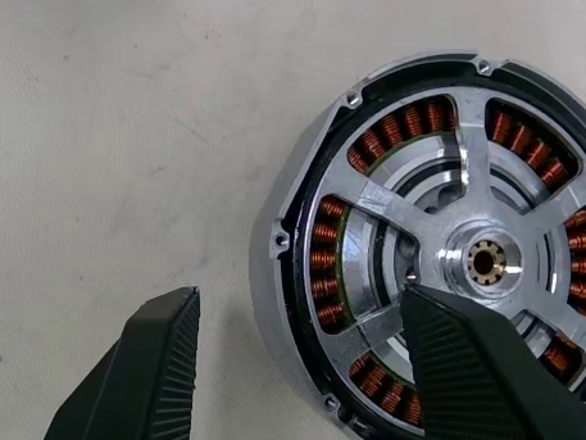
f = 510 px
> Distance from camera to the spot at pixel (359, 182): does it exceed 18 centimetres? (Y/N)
N.
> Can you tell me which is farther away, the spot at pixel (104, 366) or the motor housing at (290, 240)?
The motor housing at (290, 240) is further.
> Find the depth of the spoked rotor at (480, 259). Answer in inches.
4.6 inches or so.
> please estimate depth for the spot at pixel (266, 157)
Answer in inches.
The depth is 5.2 inches.
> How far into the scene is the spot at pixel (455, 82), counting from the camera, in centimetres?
Depth: 11.9 centimetres.
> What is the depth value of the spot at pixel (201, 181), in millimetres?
127 millimetres, roughly.
